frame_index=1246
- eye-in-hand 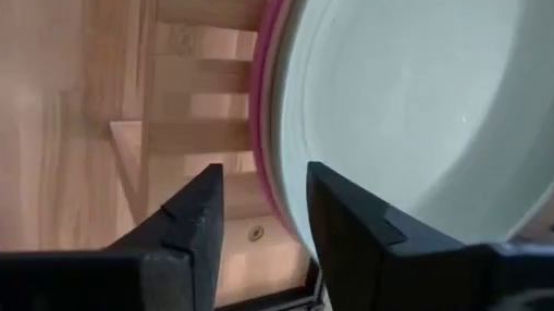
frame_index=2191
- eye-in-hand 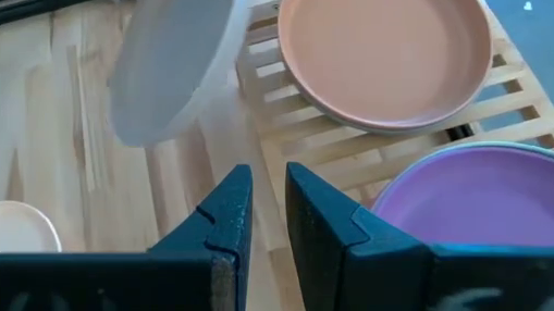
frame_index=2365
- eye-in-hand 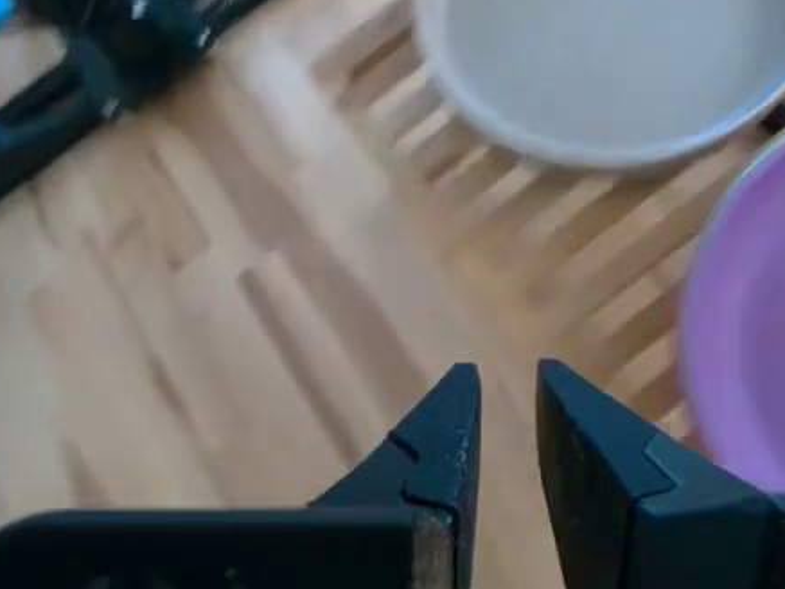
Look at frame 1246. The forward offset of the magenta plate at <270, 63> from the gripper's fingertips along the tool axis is 2.0 cm.
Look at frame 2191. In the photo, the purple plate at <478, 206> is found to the right of the gripper.
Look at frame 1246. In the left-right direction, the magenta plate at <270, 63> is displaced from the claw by 0.2 cm to the right.
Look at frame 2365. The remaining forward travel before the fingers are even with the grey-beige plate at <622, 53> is 20.5 cm.
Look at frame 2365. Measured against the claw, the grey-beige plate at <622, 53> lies right.
